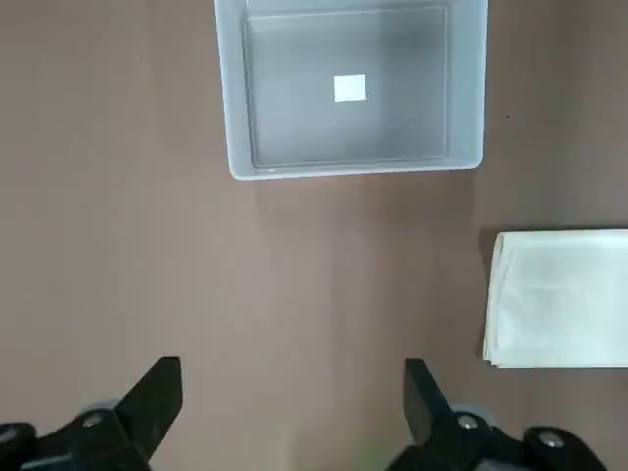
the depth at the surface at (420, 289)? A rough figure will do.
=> 61 centimeters
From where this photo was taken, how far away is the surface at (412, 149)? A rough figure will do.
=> 58 centimeters
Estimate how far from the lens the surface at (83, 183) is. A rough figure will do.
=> 59 centimeters
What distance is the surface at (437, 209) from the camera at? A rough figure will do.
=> 59 centimeters
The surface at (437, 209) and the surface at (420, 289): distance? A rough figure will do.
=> 13 centimeters
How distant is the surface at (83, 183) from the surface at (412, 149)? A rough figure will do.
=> 51 centimeters
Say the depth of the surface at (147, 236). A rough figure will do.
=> 60 centimeters
